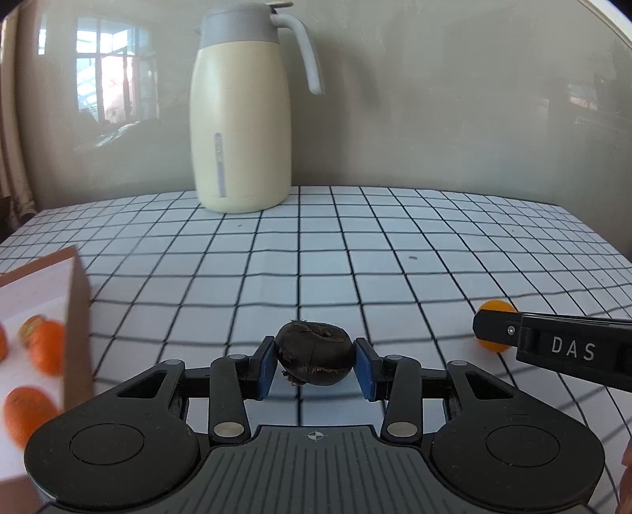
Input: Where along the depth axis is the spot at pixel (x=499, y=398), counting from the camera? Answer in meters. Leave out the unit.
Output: 0.065
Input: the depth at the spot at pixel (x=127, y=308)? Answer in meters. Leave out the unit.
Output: 0.208
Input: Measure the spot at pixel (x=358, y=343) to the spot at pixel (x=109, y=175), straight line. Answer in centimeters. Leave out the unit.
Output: 56.2
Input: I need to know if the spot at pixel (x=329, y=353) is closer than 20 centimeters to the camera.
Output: yes
